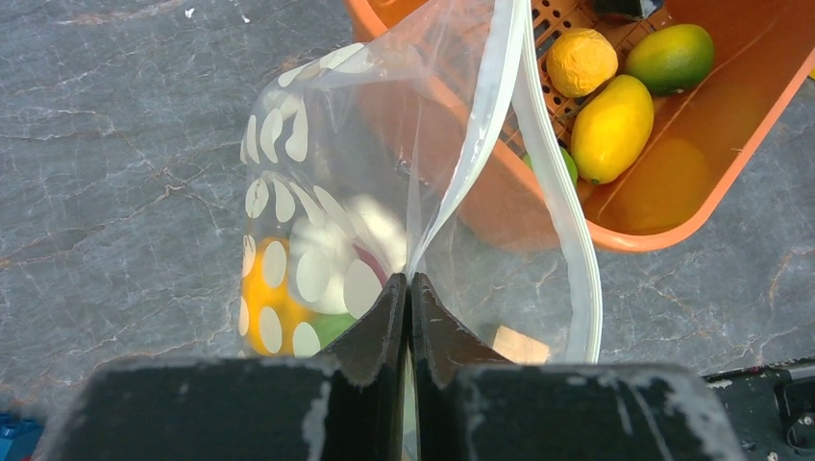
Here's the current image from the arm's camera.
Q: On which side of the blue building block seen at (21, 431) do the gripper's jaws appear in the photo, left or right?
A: Right.
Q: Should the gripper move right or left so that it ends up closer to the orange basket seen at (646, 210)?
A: Right.
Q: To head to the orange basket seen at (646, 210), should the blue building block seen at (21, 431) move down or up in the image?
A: Up.
